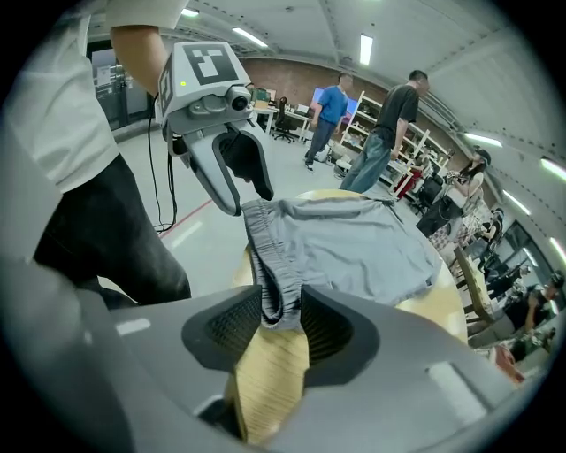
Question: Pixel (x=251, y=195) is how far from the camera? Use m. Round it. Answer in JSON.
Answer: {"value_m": 1.41}

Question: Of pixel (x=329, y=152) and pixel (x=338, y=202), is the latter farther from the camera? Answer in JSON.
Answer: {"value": false}

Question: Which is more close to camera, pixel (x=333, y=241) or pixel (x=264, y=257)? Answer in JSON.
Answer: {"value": "pixel (x=264, y=257)"}

